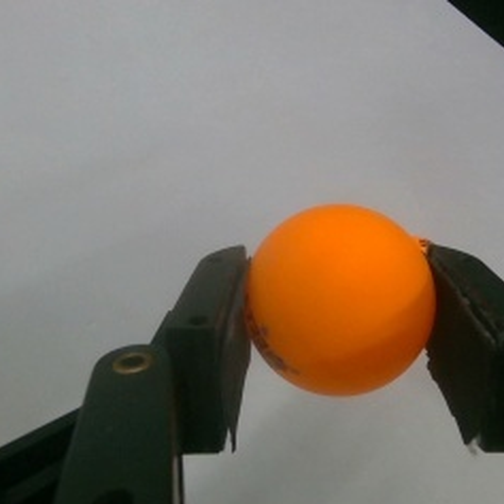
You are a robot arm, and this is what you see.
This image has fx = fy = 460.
The real-world width of the orange ball at (339, 279) is close to 0.032 m.
In this image, the depth of the orange ball at (339, 279) is roughly 0.071 m.
